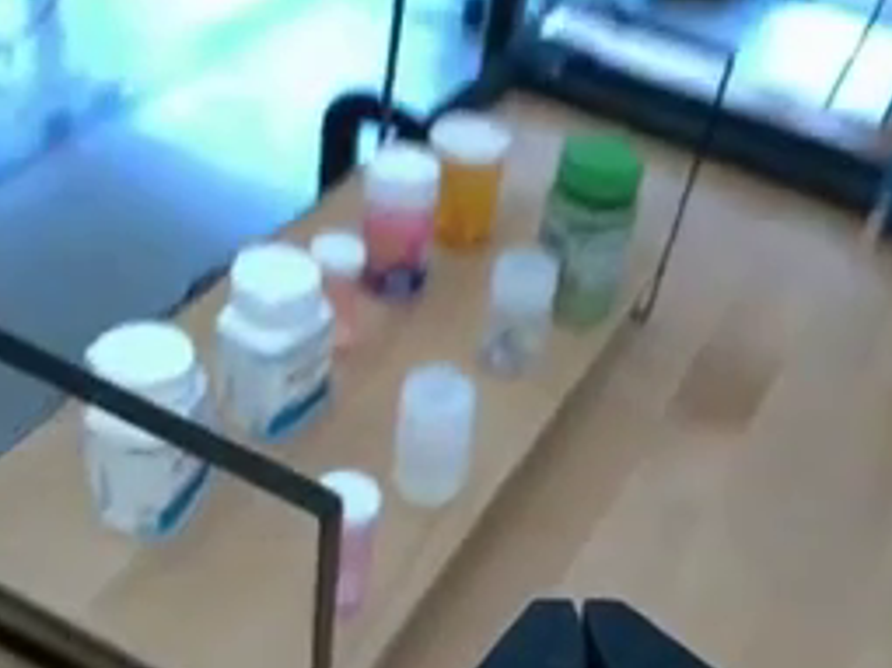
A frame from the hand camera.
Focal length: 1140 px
If a robot used the green bottle located at (x=596, y=176)'s position as its estimate of where the pink bottle located at (x=404, y=166) is, which way would that estimate be off in the image, right or left? Answer in JSON.
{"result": "right"}
Suppose the pink bottle located at (x=404, y=166) is pushed on its left side, camera view. Does it slide toward the green bottle located at (x=596, y=176)? Answer in JSON.
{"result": "yes"}
